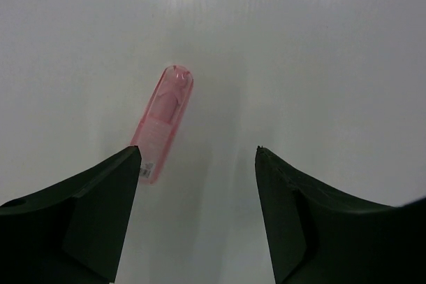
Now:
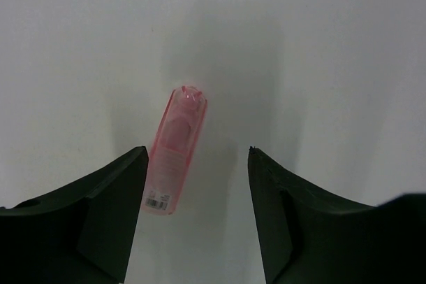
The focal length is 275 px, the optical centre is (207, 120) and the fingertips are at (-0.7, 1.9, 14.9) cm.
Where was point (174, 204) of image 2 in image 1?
[157, 174]
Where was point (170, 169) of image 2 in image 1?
[156, 138]
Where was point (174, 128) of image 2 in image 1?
[163, 101]
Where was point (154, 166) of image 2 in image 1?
[142, 136]
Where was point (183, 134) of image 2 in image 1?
[171, 107]
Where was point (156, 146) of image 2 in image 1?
[145, 118]
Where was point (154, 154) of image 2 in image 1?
[143, 126]
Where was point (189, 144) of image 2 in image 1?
[174, 118]
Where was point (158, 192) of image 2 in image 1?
[144, 160]
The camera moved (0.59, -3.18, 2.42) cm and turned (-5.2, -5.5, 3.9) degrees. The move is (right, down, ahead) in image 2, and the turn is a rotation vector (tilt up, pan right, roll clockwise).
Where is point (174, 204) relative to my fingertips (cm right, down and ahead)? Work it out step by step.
In image 1: (157, 174)
Lens distortion: small
Corrected for the turn = (157, 174) rotated by (5.2, 5.5, -3.9) degrees = (187, 150)
Shift in y = 150 - 204 = -54 px
Pixels from centre = 150 - 120 = 30 px
Depth = (focal length * move down - pixels from centre * move ahead) / shift = (275 * (-3.18) - 30 * 2.42) / (-54) = (-874.5 - 72.6) / (-54) = -947.1 / (-54) = 17.5 cm
Right of the camera = (x - centre x) * depth / focal length = (174 - 207) * 17.5 / 275 = -2.1 cm
Down from the camera = (y - centre y) * depth / focal length = (204 - 120) * 17.5 / 275 = 5.3 cm
Offset = (right, down, depth) - fingertips = (-2.1, 5.3, 17.5) - (-0.7, 1.9, 14.9) = (-1.4, 3.4, 2.6) cm
Between the fingers? no
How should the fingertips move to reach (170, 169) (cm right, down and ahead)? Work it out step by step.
In image 1: (156, 138)
Lens distortion: small
Corrected for the turn = (156, 138) rotated by (5.2, 5.5, -3.9) degrees = (183, 115)
Shift in y = 115 - 169 = -54 px
Pixels from centre = 115 - 120 = -5 px
Depth = (focal length * move down - pixels from centre * move ahead) / shift = (275 * (-3.18) - (-5) * 2.42) / (-54) = (-874.5 - (-12.1)) / (-54) = -862.4 / (-54) = 16.0 cm
Right of the camera = (x - centre x) * depth / focal length = (170 - 207) * 16.0 / 275 = -2.2 cm
Down from the camera = (y - centre y) * depth / focal length = (169 - 120) * 16.0 / 275 = 2.9 cm
Offset = (right, down, depth) - fingertips = (-2.2, 2.9, 16.0) - (-0.7, 1.9, 14.9) = (-1.5, 1.0, 1.1) cm
Between the fingers? maybe
